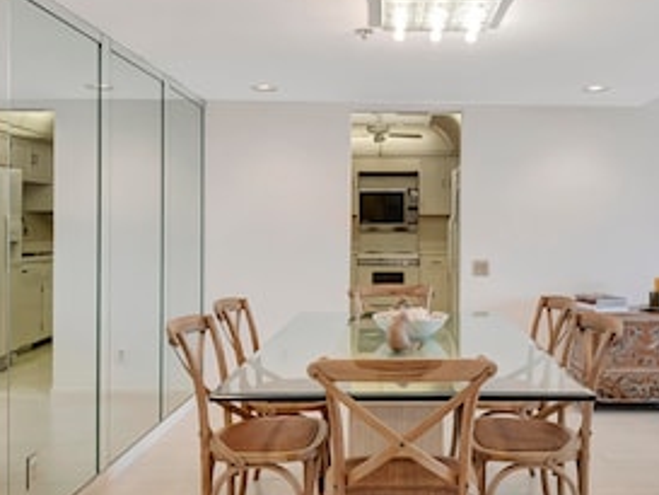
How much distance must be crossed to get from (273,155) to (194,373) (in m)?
3.05

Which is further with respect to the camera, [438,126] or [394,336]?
[438,126]

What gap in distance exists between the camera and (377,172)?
7.76m

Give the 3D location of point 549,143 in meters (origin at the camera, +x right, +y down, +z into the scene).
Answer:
(1.72, -0.81, 5.28)

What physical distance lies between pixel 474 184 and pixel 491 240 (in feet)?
1.47

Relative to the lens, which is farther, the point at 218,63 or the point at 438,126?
the point at 438,126

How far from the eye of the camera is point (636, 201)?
520 cm

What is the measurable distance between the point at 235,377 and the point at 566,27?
6.98 ft

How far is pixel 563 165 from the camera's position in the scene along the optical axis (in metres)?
5.27

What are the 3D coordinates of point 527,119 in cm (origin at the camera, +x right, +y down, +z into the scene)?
(155, -99, 530)

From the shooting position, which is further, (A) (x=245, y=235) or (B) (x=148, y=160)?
(A) (x=245, y=235)

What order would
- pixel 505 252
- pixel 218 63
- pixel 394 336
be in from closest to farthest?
pixel 394 336 < pixel 218 63 < pixel 505 252

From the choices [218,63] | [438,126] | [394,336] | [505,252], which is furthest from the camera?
[438,126]

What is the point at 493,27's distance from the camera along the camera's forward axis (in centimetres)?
309

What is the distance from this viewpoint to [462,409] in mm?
1942

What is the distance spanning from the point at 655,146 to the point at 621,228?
0.69 metres

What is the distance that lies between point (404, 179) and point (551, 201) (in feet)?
8.50

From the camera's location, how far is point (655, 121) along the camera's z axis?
5.20m

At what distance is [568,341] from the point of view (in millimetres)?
3156

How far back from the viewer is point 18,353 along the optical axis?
2989 millimetres

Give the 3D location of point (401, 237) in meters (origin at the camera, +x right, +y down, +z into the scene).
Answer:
(0.82, -0.11, 7.62)

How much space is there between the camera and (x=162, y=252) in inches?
182

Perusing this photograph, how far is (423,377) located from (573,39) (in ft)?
7.17
